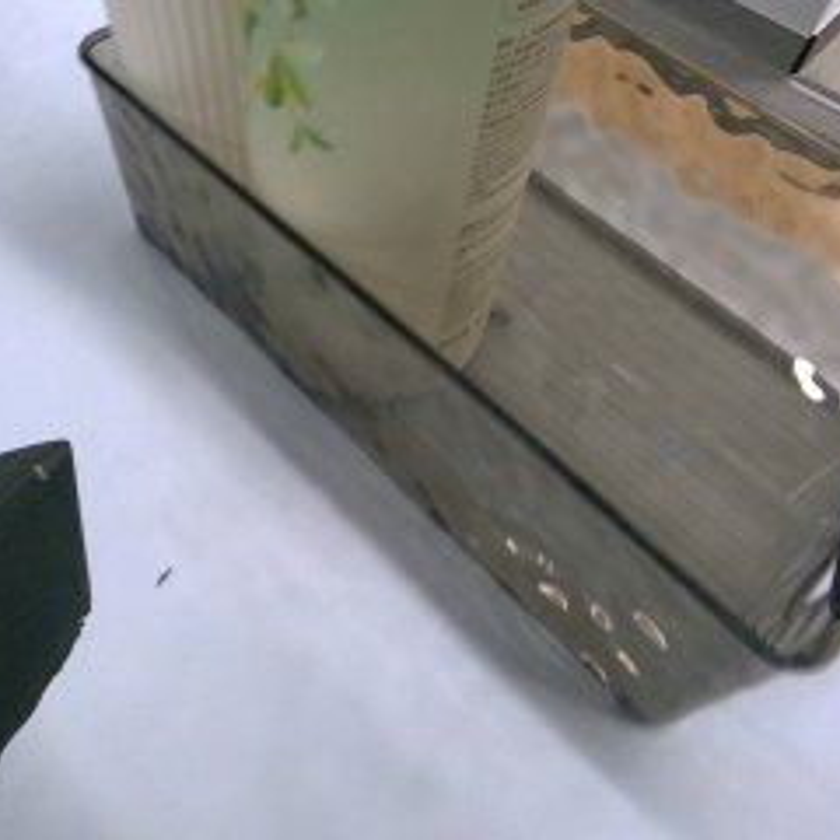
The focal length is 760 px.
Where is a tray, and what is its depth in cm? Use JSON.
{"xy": [754, 316], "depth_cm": 28.7}
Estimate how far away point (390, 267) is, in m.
0.20
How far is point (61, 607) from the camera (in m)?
0.08
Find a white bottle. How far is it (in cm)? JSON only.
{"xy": [400, 89], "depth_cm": 15.5}
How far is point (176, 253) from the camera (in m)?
0.28
